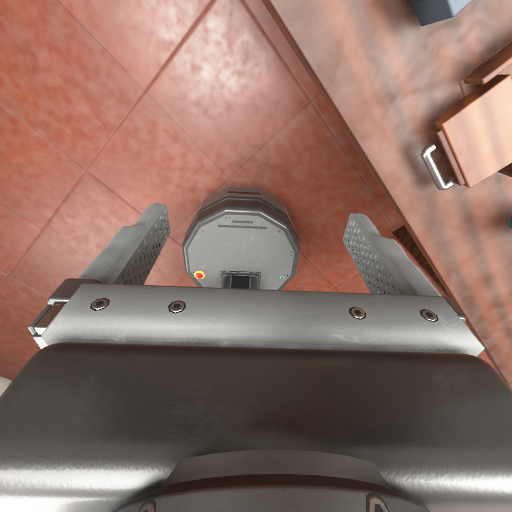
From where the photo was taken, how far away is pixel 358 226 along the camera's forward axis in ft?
0.479

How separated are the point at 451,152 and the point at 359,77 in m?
0.168

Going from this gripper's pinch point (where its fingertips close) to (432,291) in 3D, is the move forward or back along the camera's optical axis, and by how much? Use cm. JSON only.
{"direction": "back", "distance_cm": 6.1}

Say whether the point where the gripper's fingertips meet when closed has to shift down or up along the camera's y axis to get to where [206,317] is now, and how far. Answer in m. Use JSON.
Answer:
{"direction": "down", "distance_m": 0.037}

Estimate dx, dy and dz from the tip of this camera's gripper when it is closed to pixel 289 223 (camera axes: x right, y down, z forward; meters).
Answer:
(0.142, -0.118, 0.944)

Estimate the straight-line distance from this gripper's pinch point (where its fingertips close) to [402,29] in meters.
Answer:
0.336

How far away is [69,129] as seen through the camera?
106.1cm

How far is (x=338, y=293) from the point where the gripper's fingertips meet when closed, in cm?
9.2

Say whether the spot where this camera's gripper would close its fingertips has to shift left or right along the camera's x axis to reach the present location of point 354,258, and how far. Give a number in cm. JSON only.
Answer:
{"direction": "right", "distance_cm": 5.5}

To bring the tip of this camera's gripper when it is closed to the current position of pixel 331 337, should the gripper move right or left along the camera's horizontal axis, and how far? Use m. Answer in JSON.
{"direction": "right", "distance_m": 0.018}

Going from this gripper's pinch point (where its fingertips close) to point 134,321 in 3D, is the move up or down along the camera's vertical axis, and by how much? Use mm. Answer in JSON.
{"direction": "down", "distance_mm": 38}

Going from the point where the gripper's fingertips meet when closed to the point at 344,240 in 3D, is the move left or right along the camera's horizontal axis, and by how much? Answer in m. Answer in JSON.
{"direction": "right", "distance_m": 0.055}

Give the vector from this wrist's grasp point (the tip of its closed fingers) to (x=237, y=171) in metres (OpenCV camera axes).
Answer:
(-0.085, -0.360, 1.003)

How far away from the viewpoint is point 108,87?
98.0cm

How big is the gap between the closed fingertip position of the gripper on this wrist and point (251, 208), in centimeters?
85.5

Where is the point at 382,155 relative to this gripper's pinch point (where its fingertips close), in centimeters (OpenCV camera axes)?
(18.9, -13.1, 22.8)

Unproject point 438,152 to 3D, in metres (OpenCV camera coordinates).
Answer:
(0.274, -0.155, 0.389)

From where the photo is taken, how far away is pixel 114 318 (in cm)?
6.7

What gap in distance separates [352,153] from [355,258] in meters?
1.137

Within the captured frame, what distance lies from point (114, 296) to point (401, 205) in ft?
1.551
